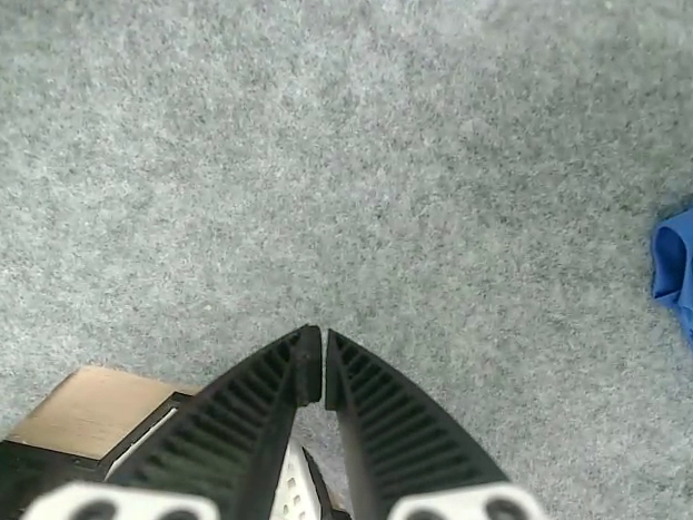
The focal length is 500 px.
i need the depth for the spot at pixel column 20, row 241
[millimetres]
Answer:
222 millimeters
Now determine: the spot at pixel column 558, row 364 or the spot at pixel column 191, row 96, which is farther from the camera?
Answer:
the spot at pixel column 558, row 364
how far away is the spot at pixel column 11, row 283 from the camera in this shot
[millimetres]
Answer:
227 millimeters
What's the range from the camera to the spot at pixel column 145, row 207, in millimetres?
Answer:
219 millimeters
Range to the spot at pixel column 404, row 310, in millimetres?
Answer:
233 millimeters
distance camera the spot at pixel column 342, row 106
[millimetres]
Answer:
208 millimeters
